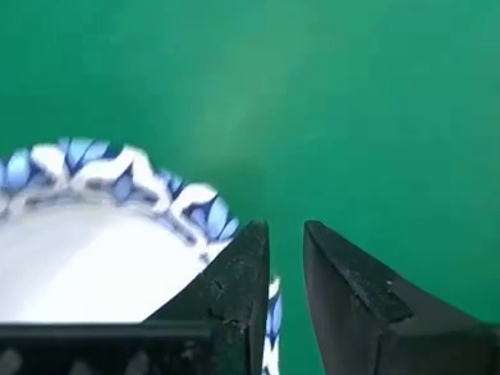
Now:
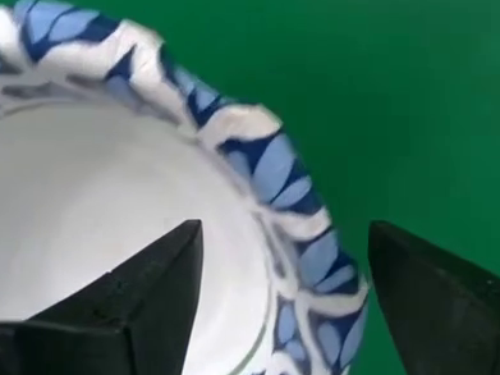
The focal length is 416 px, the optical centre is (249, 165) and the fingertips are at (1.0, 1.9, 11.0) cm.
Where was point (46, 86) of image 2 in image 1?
[57, 194]
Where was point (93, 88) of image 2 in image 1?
[101, 188]
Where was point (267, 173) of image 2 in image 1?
[215, 220]
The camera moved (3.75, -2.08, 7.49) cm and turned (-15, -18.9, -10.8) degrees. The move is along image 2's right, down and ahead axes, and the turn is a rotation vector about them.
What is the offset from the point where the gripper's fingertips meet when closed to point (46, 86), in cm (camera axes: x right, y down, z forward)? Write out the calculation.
Match in image 1: (57, 194)
Lens distortion: small
With the camera's turn undone = (57, 194) rotated by (15, 18.9, 10.8) degrees = (212, 64)
Parallax in x = 212 - 46 = 166 px
Pixels from centre = 212 - 249 = -37 px
Depth = (focal length * move right - pixels from centre * move ahead) / parallax = (416 * 3.75 - (-37) * 7.49) / 166 = (1560 - (-277.13)) / 166 = 1837.13 / 166 = 11.1 cm
Right of the camera = (x - centre x) * depth / focal length = (46 - 249) * 11.1 / 416 = -5.4 cm
Down from the camera = (y - centre y) * depth / focal length = (86 - 165) * 11.1 / 416 = -2.1 cm
Offset = (right, down, depth) - fingertips = (-5.4, -2.1, 11.1) - (1.0, 1.9, 11.0) = (-6.4, -4.0, 0.1) cm
Between the fingers? no
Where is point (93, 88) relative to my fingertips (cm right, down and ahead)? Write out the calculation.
Match in image 1: (101, 188)
Lens distortion: small
With the camera's turn undone = (101, 188) rotated by (15, 18.9, 10.8) degrees = (251, 65)
Parallax in x = 251 - 93 = 158 px
Pixels from centre = 251 - 249 = 2 px
Depth = (focal length * move right - pixels from centre * move ahead) / parallax = (416 * 3.75 - 2 * 7.49) / 158 = (1560 - 14.98) / 158 = 1545.02 / 158 = 9.8 cm
Right of the camera = (x - centre x) * depth / focal length = (93 - 249) * 9.8 / 416 = -3.7 cm
Down from the camera = (y - centre y) * depth / focal length = (88 - 165) * 9.8 / 416 = -1.8 cm
Offset = (right, down, depth) - fingertips = (-3.7, -1.8, 9.8) - (1.0, 1.9, 11.0) = (-4.7, -3.7, -1.2) cm
Between the fingers? no
